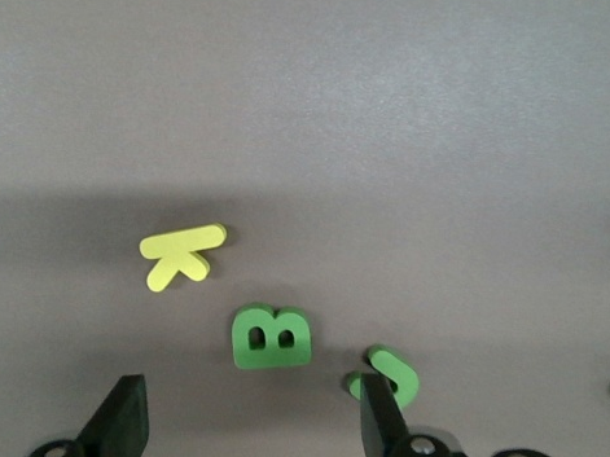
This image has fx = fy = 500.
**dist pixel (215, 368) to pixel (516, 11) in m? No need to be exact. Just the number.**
0.19

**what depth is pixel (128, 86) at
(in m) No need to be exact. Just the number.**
0.19

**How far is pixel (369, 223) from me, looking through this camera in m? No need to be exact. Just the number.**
0.20

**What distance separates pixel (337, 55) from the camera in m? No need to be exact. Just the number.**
0.19

